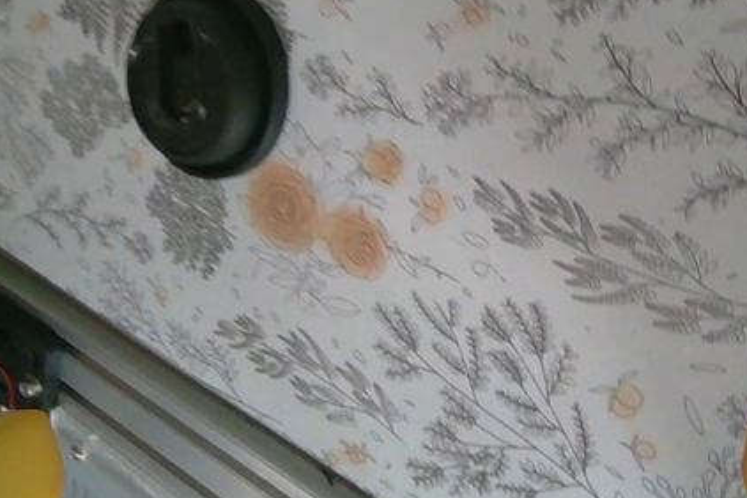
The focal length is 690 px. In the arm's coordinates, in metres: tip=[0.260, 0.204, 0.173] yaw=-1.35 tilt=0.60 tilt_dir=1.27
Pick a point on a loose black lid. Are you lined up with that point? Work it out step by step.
Loose black lid: at (204, 77)
Spot straight below the gripper: (644, 216)
Offset right in the image ≈ -0.176 m
Offset up in the image ≈ 0.048 m
Image right, in the arm's axes = (cos(yaw), sin(yaw)) = (cos(-1.35), sin(-1.35)) = (0.219, -0.976)
Image up, in the arm's axes = (-sin(yaw), cos(yaw)) = (0.976, 0.219)
Move = offset right × image right + offset up × image up = -0.176 × (0.219, -0.976) + 0.048 × (0.976, 0.219) = (0.008, 0.182) m
New position = tip + move = (0.260, 0.204) + (0.008, 0.182) = (0.268, 0.386) m
Length of the move = √(0.008² + 0.182²) = 0.182 m
Lined up (within 0.02 m)? 0.182 ≥ 0.02, so no
